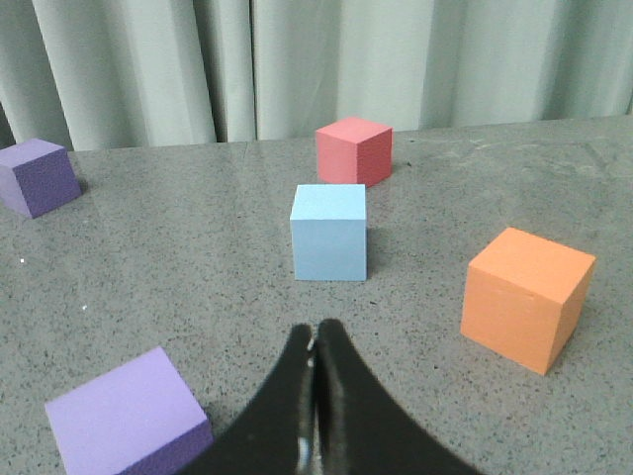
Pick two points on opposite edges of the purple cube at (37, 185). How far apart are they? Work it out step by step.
Real size ≈ 7.9 cm
Edge pixels: (22, 143), (47, 211)
Size in the image = √((47 - 22)² + (211 - 143)²) = 72 px
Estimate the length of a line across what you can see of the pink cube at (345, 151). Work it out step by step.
Real size ≈ 8.3 cm
Edge pixels: (318, 150), (391, 153)
Size in the image = √((391 - 318)² + (153 - 150)²) = 73 px
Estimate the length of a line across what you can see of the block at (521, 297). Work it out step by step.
Real size ≈ 8.3 cm
Edge pixels: (501, 354), (542, 239)
Size in the image = √((542 - 501)² + (354 - 239)²) = 122 px
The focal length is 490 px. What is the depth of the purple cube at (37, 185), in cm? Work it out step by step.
Depth = focal length · real size / size in the image = 490 · 7.9 / 72 = 53.8 cm
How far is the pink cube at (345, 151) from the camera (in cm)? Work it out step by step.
Depth = focal length · real size / size in the image = 490 · 8.3 / 73 = 55.7 cm
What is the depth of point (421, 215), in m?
0.493
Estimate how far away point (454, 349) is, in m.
0.338
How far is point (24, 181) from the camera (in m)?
0.502
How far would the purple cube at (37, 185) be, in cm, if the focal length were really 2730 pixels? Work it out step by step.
Depth = focal length · real size / size in the image = 2730 · 7.9 / 72 = 299.5 cm
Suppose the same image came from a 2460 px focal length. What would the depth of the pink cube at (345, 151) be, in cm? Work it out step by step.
Depth = focal length · real size / size in the image = 2460 · 8.3 / 73 = 279.7 cm
